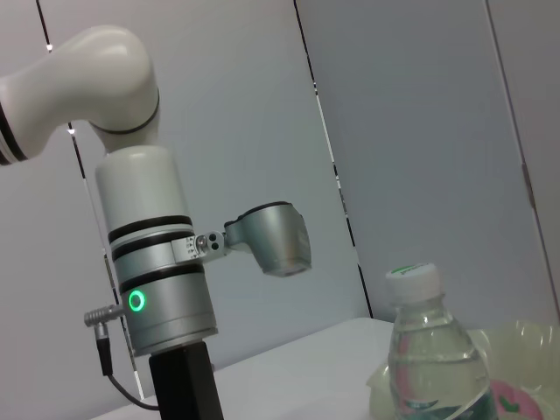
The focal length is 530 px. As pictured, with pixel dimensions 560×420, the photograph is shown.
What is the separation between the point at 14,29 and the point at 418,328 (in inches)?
27.91

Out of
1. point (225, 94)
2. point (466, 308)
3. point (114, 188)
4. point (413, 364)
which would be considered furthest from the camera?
point (225, 94)

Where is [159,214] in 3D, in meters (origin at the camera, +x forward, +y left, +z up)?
(0.382, 0.091, -0.003)

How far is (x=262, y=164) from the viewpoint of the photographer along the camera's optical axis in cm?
87.8

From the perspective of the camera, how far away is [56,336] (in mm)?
757

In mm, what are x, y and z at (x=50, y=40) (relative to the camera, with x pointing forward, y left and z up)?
(770, 339, 246)

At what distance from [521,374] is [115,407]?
558 mm

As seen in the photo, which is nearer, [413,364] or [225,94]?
[413,364]

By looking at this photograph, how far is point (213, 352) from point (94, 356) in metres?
0.177

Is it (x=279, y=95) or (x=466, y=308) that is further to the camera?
(x=279, y=95)

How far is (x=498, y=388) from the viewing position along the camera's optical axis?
423 millimetres

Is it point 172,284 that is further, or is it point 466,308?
point 466,308

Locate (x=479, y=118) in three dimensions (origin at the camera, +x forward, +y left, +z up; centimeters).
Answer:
(59.7, -21.7, 10.4)

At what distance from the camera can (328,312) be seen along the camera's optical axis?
91.2 centimetres

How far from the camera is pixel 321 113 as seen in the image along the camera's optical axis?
36.04 inches

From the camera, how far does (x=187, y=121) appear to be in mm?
836

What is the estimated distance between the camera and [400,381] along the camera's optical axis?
0.333 metres

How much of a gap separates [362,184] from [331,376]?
31.7 centimetres

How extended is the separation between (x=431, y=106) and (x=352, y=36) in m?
0.191

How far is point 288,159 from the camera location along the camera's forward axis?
0.894 meters

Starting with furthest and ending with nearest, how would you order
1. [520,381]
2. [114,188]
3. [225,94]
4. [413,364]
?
[225,94]
[520,381]
[114,188]
[413,364]

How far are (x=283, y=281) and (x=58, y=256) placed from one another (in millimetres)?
347

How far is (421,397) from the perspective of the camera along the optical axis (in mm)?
320
